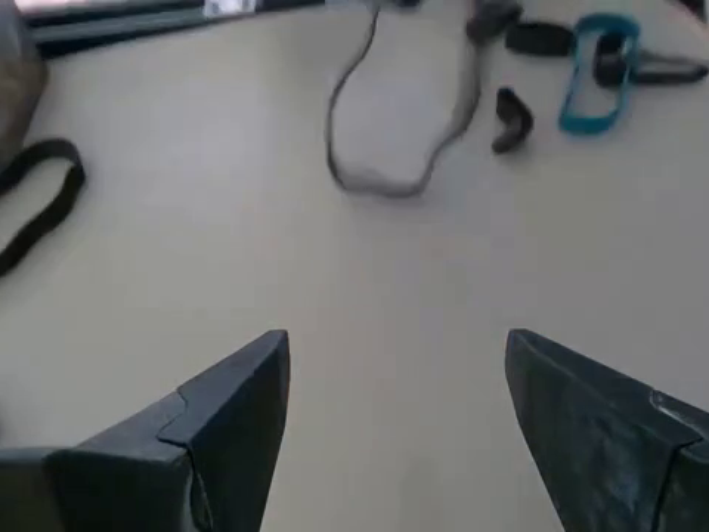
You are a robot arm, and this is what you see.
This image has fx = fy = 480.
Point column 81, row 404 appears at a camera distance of 245 mm.
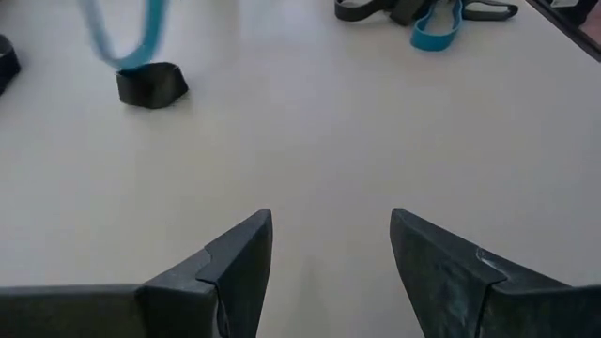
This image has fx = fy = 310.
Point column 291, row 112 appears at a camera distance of 236 mm.
